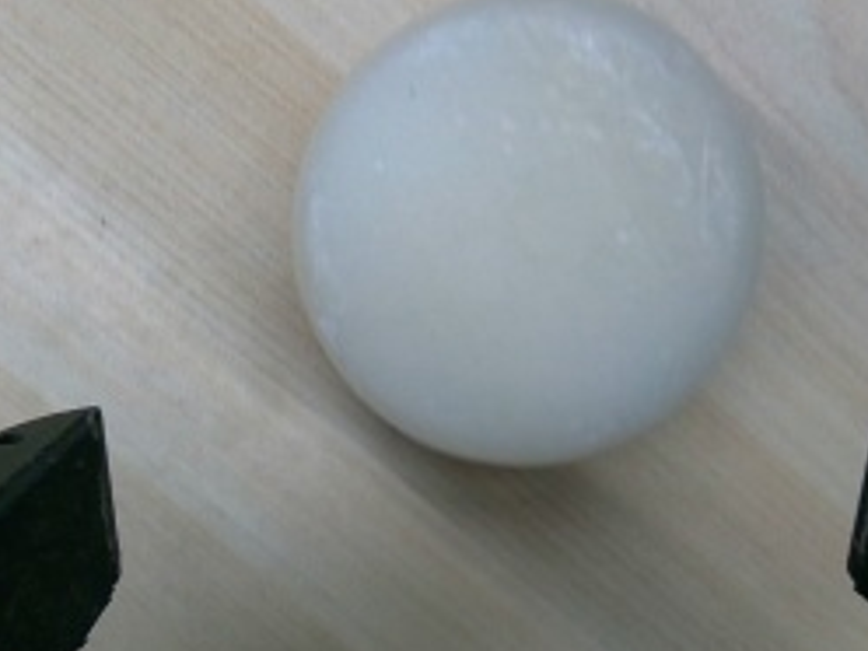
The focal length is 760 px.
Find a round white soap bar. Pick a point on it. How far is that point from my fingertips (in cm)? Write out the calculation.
Where the fingertips would meet: pixel (474, 446), depth: about 11.2 cm
Round white soap bar: pixel (533, 201), depth: about 10.0 cm
Ahead = object depth - fingertip depth = 10.0 - 11.2 = -1.2 cm
Right of the fingertips: about 0.7 cm
Down from the fingertips: about -3.3 cm
Distance = sqrt(ahead^2 + right^2 + down^2) = sqrt((-1.2)^2 + 0.7^2 + (-3.3)^2) = 3.6 cm
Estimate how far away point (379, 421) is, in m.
0.142
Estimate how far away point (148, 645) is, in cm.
15.3
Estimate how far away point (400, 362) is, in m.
0.105
